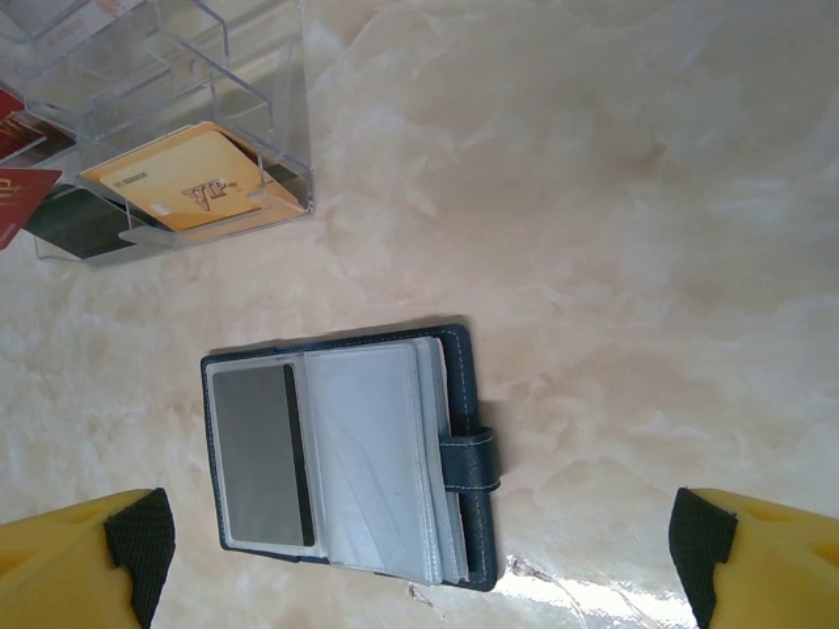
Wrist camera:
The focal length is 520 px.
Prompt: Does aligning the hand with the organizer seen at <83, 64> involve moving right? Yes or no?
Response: No

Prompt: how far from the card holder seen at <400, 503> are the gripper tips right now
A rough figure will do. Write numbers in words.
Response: Twelve centimetres

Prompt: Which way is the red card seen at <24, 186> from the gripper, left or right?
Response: Left

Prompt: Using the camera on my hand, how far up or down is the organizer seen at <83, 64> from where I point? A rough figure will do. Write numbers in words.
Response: Eight centimetres up

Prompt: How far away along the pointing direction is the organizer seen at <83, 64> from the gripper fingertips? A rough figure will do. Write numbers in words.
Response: Seventeen centimetres

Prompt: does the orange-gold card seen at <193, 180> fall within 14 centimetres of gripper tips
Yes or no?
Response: No

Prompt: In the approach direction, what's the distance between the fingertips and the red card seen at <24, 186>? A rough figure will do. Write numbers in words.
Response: Eighteen centimetres

